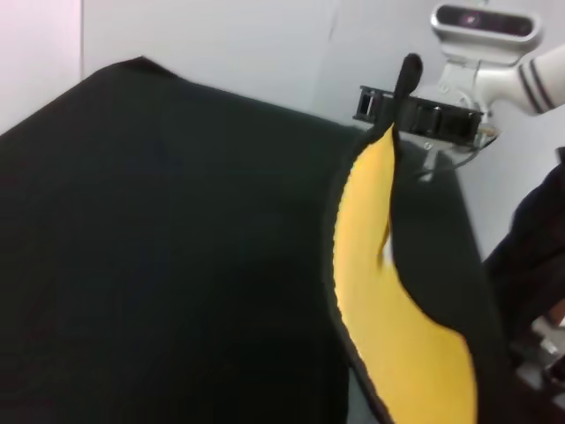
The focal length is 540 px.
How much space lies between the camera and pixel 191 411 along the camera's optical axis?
40.1cm

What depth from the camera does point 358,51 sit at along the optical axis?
2.882ft

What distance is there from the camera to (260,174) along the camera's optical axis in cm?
70.7

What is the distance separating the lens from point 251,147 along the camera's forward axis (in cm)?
76.3

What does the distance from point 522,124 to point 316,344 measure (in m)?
0.763

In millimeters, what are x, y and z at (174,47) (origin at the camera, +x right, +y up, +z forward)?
(-165, 269, 872)

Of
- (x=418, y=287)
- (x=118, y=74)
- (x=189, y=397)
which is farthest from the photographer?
(x=118, y=74)

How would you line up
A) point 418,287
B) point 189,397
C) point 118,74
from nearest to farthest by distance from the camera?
1. point 189,397
2. point 418,287
3. point 118,74

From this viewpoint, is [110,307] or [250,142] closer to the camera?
[110,307]

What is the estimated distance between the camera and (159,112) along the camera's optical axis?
79.0cm

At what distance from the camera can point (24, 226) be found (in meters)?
0.530

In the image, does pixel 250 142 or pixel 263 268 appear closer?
pixel 263 268

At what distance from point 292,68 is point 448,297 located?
18.88 inches

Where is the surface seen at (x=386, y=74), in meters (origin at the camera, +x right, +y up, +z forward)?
(0.183, 0.234, 0.903)

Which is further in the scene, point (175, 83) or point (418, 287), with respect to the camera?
point (175, 83)

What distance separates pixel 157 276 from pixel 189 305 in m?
0.046

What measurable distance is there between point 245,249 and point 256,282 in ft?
0.166

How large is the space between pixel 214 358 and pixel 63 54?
1.865 ft

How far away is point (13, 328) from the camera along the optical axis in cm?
43.0

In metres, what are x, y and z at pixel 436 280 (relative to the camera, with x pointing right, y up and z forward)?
(0.177, -0.073, 0.597)

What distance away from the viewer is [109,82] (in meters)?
0.838

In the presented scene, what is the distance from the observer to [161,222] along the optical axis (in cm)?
58.1

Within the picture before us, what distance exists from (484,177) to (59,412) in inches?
37.19
